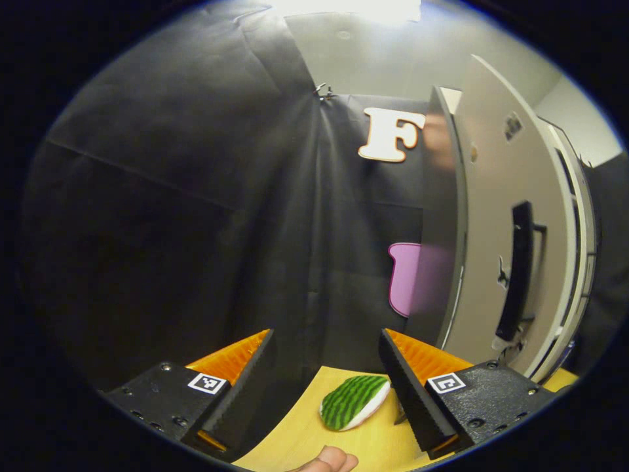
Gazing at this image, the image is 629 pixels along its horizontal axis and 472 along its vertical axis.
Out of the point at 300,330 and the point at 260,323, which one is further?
the point at 300,330

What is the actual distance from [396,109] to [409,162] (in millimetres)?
308

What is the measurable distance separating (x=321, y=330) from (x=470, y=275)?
0.564m

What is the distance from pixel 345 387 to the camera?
0.421 meters

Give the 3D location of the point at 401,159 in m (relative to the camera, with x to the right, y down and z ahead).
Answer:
(0.306, -0.313, 0.658)

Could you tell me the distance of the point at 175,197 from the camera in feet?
0.821

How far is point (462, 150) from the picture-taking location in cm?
31.8

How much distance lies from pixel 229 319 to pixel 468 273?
1.527ft

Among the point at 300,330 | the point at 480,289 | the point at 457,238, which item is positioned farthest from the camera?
the point at 300,330

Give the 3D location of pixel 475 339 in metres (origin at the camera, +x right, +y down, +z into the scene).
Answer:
(0.237, 0.176, 0.206)

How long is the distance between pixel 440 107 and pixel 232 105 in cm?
47.5

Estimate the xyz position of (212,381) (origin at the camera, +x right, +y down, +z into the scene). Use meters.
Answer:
(-0.046, 0.071, 0.062)

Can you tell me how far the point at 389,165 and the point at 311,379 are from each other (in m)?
0.960

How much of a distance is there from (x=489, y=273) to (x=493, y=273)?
0.034ft

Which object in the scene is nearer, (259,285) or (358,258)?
(259,285)

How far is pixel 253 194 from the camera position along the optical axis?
0.431 meters

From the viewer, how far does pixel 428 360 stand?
0.082 metres

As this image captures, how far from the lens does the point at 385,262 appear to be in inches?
26.28

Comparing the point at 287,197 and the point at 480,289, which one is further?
the point at 287,197

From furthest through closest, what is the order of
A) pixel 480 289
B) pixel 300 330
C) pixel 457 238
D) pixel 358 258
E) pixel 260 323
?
pixel 358 258
pixel 300 330
pixel 260 323
pixel 457 238
pixel 480 289

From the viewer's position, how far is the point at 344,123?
73.8 centimetres

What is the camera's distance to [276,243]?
0.545 metres

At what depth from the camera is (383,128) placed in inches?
26.89
